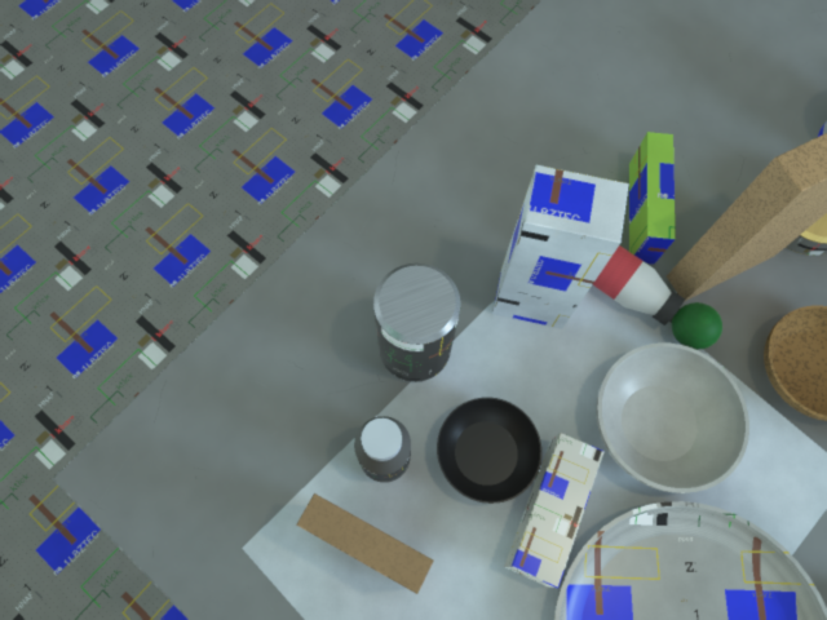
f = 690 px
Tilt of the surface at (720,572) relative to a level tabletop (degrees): 0
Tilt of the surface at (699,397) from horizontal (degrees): 34
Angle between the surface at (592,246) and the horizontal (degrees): 90
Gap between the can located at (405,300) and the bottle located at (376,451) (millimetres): 47
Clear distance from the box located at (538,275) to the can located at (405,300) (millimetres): 47
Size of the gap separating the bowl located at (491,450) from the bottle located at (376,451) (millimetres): 22
